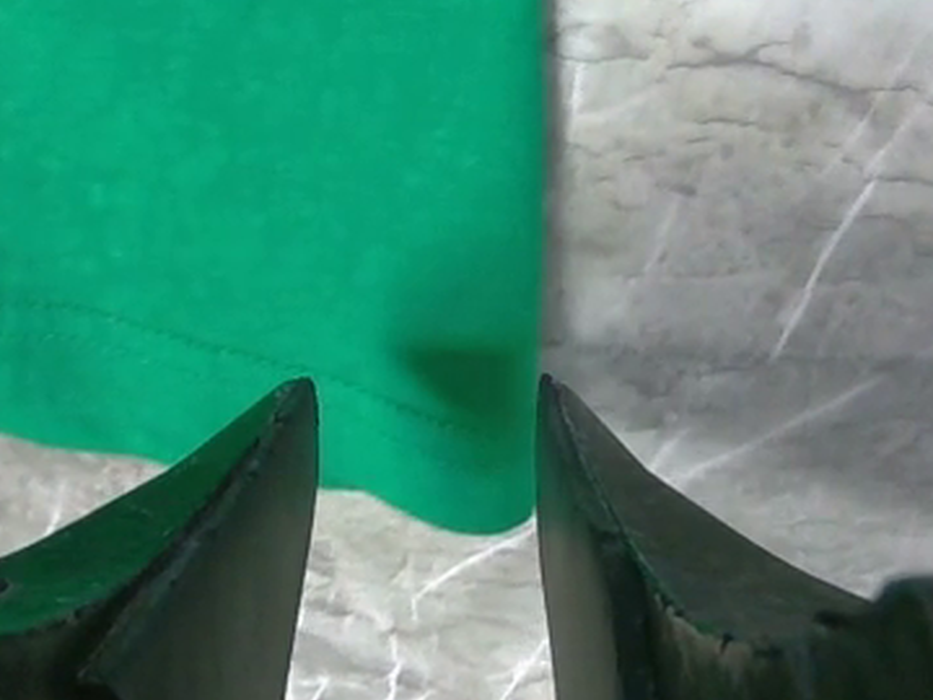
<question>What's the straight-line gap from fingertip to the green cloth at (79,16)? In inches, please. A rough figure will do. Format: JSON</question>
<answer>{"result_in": 3}</answer>
